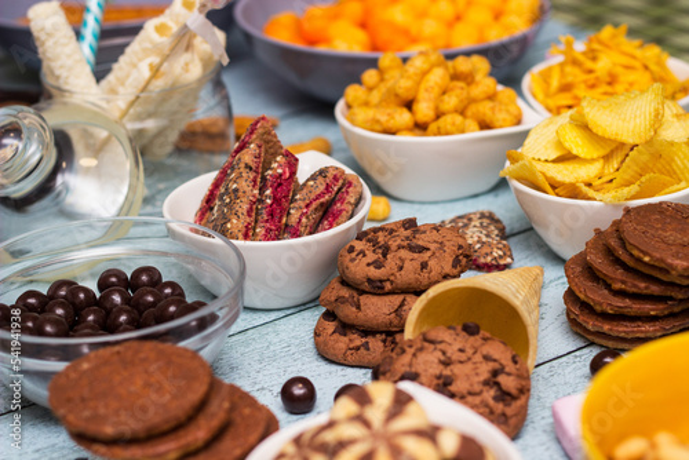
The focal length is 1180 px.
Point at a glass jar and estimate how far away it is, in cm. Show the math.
Pixel: (166, 112)
Edges: (46, 97), (232, 116)
Span in the image = √((232 - 46)² + (116 - 97)²) = 187 px
Physical span ≈ 12.6 cm
Distance = focal length · physical span / span in the image = 1180 · 12.6 / 187 = 79.5 cm
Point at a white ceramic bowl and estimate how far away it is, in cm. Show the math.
Pixel: (279, 258)
Edges: (163, 214), (336, 260)
Span in the image = √((336 - 163)² + (260 - 214)²) = 179 px
Physical span ≈ 10.2 cm
Distance = focal length · physical span / span in the image = 1180 · 10.2 / 179 = 67.2 cm
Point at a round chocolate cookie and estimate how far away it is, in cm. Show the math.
Pixel: (130, 390)
Edges: (50, 405), (211, 376)
Span in the image = √((211 - 50)² + (405 - 376)²) = 164 px
Physical span ≈ 7.4 cm
Distance = focal length · physical span / span in the image = 1180 · 7.4 / 164 = 53.2 cm
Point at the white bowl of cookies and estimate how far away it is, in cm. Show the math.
Pixel: (276, 216)
Edges: (190, 181), (345, 244)
Span in the image = √((345 - 190)² + (244 - 181)²) = 167 px
Physical span ≈ 9.5 cm
Distance = focal length · physical span / span in the image = 1180 · 9.5 / 167 = 67.1 cm
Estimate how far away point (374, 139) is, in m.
0.762
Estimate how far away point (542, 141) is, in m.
0.705
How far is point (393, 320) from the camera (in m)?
0.619
